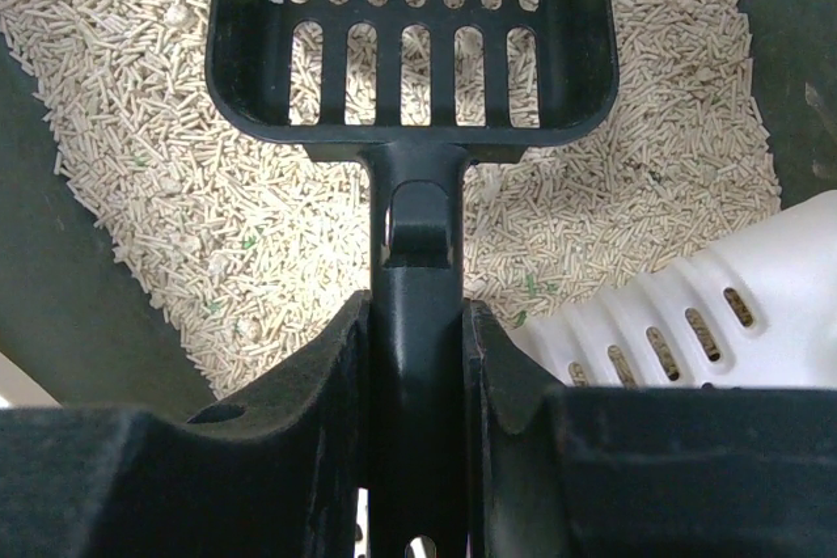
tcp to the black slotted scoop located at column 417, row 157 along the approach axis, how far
2 centimetres
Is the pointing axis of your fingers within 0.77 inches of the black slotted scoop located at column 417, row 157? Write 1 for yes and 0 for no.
0
